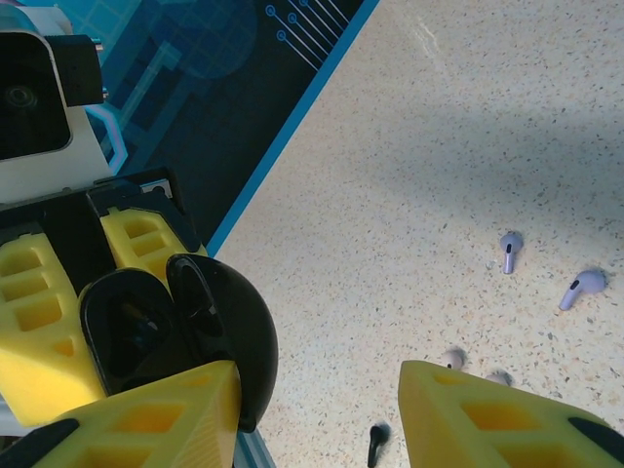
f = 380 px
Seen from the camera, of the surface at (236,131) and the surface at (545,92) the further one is the surface at (236,131).
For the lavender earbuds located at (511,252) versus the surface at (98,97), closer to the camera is the surface at (98,97).
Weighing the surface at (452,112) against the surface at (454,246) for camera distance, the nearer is the surface at (454,246).
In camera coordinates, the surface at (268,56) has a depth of 0.697 m.
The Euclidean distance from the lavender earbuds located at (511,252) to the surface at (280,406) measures 0.286 m.
